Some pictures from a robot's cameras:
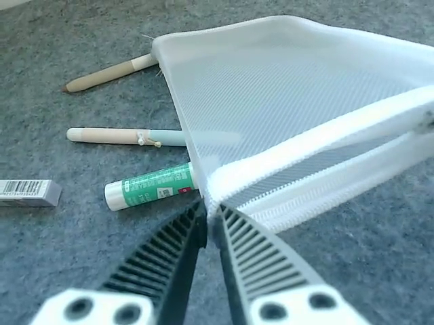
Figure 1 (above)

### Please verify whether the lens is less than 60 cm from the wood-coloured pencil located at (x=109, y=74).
yes

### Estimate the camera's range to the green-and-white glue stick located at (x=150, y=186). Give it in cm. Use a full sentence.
Relative to the camera, the green-and-white glue stick located at (x=150, y=186) sits at a depth of 20.1 cm.

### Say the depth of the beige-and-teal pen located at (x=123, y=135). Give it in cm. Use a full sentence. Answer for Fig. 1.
The range from the camera to the beige-and-teal pen located at (x=123, y=135) is 23.1 cm.

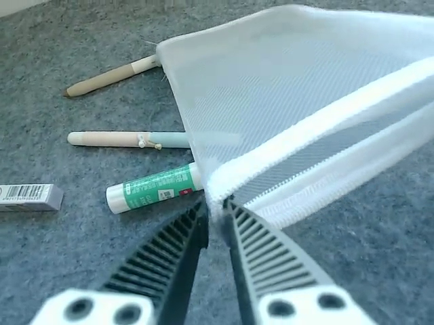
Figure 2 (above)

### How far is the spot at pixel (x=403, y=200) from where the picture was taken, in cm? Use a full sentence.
The depth at the spot at pixel (x=403, y=200) is 20.2 cm.

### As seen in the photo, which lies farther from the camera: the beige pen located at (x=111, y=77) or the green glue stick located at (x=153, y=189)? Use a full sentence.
Given the beige pen located at (x=111, y=77) and the green glue stick located at (x=153, y=189), the farther one from the lens is the beige pen.

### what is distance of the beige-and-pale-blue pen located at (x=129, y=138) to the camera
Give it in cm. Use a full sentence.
Seen from the camera, the beige-and-pale-blue pen located at (x=129, y=138) lies at a depth of 23.1 cm.

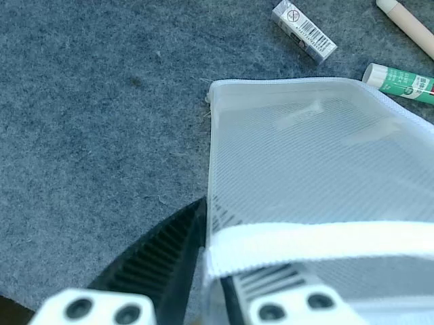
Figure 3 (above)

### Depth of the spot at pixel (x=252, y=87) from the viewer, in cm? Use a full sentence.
The spot at pixel (x=252, y=87) appears at a camera distance of 25.3 cm.

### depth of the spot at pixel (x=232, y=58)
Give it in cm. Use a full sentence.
Measured from the camera, the spot at pixel (x=232, y=58) is 26.0 cm away.

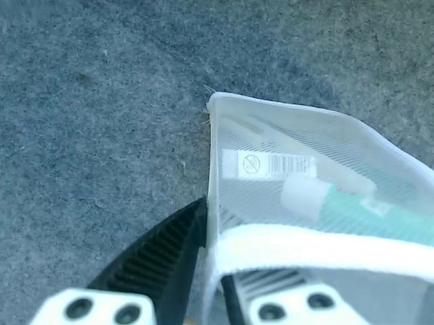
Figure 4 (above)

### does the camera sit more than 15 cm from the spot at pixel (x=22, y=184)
yes

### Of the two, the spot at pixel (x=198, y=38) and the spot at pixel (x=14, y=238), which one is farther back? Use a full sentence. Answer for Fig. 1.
Out of the spot at pixel (x=198, y=38) and the spot at pixel (x=14, y=238), the one further from the camera is the spot at pixel (x=198, y=38).

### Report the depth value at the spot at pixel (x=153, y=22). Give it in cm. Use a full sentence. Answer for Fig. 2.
Looking through the camera, the spot at pixel (x=153, y=22) is about 31.7 cm away.

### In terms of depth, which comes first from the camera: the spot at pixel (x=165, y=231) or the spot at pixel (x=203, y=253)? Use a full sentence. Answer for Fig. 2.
The nearer to the camera, of the spot at pixel (x=165, y=231) and the spot at pixel (x=203, y=253), is the spot at pixel (x=165, y=231).

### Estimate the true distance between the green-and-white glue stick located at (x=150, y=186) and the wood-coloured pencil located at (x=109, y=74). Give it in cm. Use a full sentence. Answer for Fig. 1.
Taking depth into account, the green-and-white glue stick located at (x=150, y=186) and the wood-coloured pencil located at (x=109, y=74) are 12.6 cm apart.

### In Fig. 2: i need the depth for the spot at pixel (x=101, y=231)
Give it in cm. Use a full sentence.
Along the camera's viewing axis, the spot at pixel (x=101, y=231) is 20.7 cm out.

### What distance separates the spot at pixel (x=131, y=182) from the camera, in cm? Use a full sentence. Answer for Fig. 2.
The camera is separated from the spot at pixel (x=131, y=182) by 20.7 cm.

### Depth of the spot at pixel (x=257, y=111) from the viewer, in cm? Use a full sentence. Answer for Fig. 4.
The distance from the camera to the spot at pixel (x=257, y=111) comes out to 24.6 cm.

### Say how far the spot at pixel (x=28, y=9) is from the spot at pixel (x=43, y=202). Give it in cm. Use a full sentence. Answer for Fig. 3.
The distance of the spot at pixel (x=28, y=9) from the spot at pixel (x=43, y=202) is about 17.5 cm.

